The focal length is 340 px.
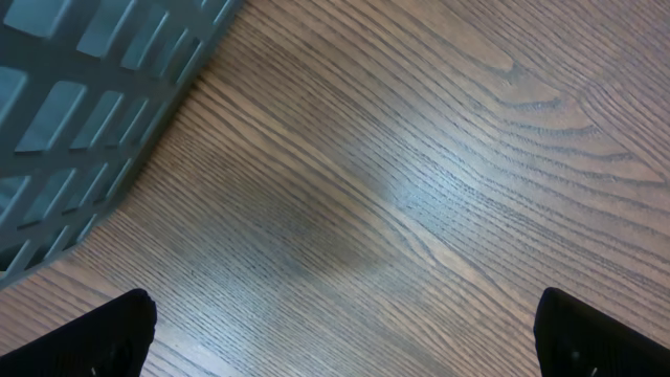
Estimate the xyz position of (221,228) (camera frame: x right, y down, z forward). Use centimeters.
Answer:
(-7.9, 2.6, 23.1)

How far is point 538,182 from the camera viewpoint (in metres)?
0.228

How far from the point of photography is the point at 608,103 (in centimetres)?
22.3

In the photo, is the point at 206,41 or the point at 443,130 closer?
the point at 206,41

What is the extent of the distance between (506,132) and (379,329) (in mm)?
160

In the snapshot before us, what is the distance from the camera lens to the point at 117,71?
123 millimetres

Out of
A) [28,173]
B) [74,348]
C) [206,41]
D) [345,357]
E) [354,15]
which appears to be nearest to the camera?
[74,348]

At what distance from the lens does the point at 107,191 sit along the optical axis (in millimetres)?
180

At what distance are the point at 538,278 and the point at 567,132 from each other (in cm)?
10.1

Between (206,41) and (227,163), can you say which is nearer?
(206,41)

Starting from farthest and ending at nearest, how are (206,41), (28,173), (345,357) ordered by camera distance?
(345,357) → (206,41) → (28,173)

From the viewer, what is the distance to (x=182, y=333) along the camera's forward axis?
239mm

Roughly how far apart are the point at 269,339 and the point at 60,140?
18.1 centimetres

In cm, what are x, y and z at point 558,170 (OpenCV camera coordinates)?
(14.9, -1.4, 22.7)

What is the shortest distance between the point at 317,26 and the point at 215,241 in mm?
158

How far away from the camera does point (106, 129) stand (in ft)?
0.454

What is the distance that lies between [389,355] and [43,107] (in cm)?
23.6

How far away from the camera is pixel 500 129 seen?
225mm

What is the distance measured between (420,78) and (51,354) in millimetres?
218

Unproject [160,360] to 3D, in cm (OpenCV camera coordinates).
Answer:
(-12.7, 12.2, 24.2)

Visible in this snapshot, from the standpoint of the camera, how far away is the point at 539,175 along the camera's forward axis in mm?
228

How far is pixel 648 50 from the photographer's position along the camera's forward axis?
0.719 feet

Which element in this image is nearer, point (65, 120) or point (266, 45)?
point (65, 120)
